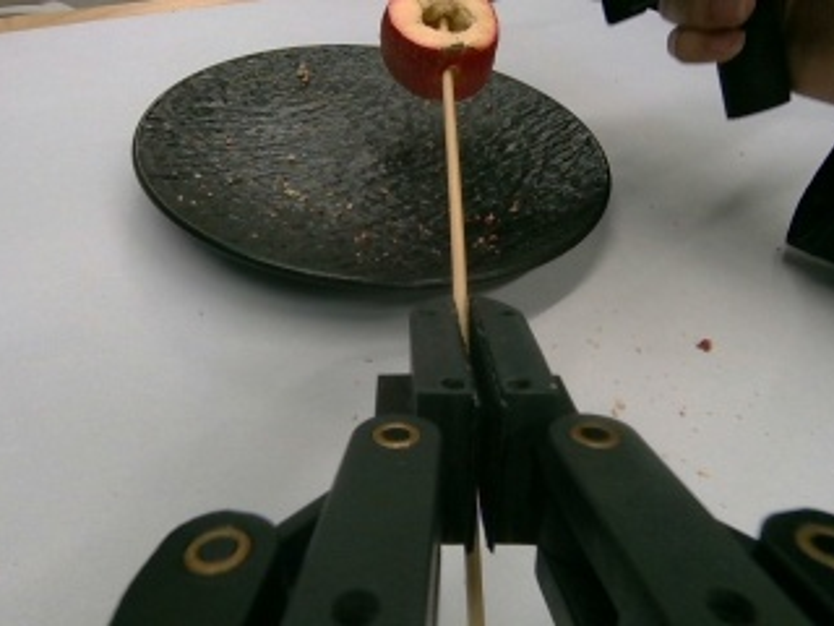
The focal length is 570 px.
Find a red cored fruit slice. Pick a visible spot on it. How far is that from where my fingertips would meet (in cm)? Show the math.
Where the fingertips would meet: pixel (452, 350), depth ~ 11.4 cm
Red cored fruit slice: pixel (439, 32), depth ~ 17.3 cm
Ahead = object depth - fingertip depth = 17.3 - 11.4 = 5.9 cm
Right of the fingertips ~ 0.1 cm
Down from the fingertips ~ -9.4 cm
Total distance = sqrt(ahead**2 + right**2 + down**2) = sqrt(5.9**2 + 0.1**2 + (-9.4)**2) = 11.1 cm
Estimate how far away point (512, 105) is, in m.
0.299
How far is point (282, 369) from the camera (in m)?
0.183
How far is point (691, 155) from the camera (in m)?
0.321
